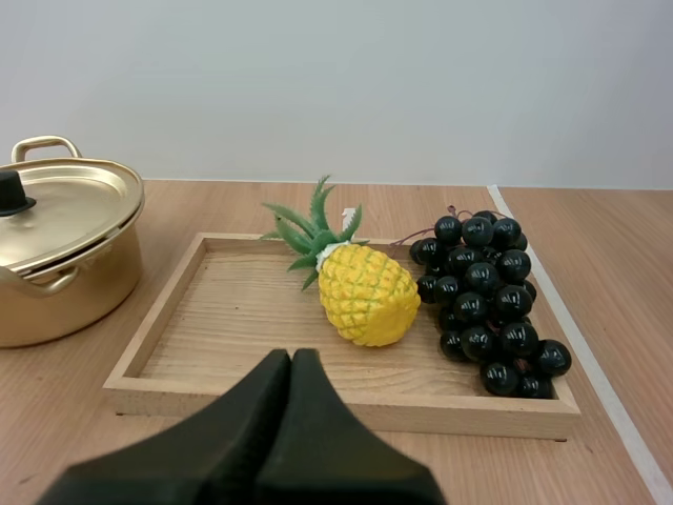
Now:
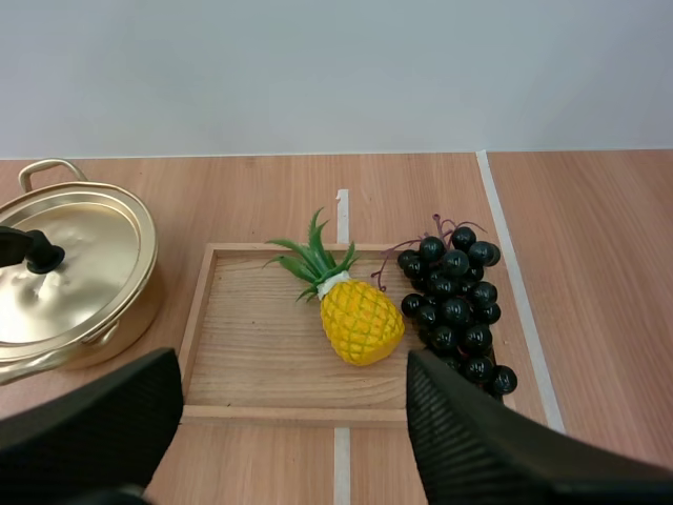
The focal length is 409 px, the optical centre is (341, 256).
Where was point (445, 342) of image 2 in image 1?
[472, 310]
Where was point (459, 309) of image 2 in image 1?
[486, 273]
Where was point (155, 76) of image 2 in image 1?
[174, 88]
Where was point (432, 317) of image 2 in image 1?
[454, 287]
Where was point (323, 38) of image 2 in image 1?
[338, 54]
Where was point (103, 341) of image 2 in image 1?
[49, 289]
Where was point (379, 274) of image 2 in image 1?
hidden
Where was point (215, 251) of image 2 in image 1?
[204, 240]
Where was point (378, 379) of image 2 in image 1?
[386, 370]
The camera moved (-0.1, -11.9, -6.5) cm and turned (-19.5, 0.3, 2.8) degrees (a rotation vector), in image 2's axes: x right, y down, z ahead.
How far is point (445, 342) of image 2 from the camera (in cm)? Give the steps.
Match in image 1: (472, 310)
Lens distortion: small
Without the rotation = (472, 310) rotated by (19.5, -0.3, -2.8) degrees = (471, 163)
Disparity in y = 163 − 342 = -179 px
Pixels from centre = 163 − 256 = -93 px
Depth = (focal length × move down − pixels from centre × move ahead) / disparity = (409 × (-11.9) − (-93) × (-6.5)) / (-179) = (-4867.1 − 604.5) / (-179) = -5471.6 / (-179) = 30.6 cm
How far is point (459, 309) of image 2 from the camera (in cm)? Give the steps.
Match in image 1: (486, 273)
Lens distortion: small
Without the rotation = (486, 273) rotated by (19.5, -0.3, -2.8) degrees = (488, 123)
Disparity in y = 123 − 309 = -186 px
Pixels from centre = 123 − 256 = -133 px
Depth = (focal length × move down − pixels from centre × move ahead) / disparity = (409 × (-11.9) − (-133) × (-6.5)) / (-186) = (-4867.1 − 864.5) / (-186) = -5731.6 / (-186) = 30.8 cm
